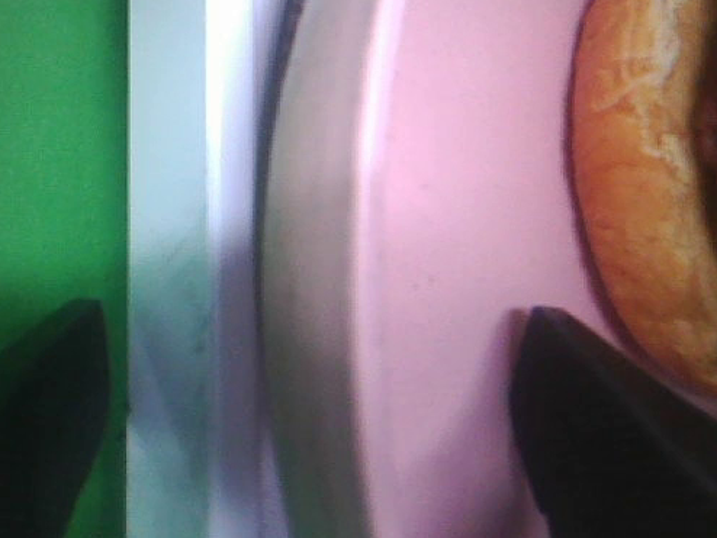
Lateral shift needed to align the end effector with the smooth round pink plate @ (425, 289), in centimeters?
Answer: 2 cm to the right.
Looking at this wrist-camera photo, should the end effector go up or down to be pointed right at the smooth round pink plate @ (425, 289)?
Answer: Up.
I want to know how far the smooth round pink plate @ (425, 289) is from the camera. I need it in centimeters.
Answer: 12 cm.
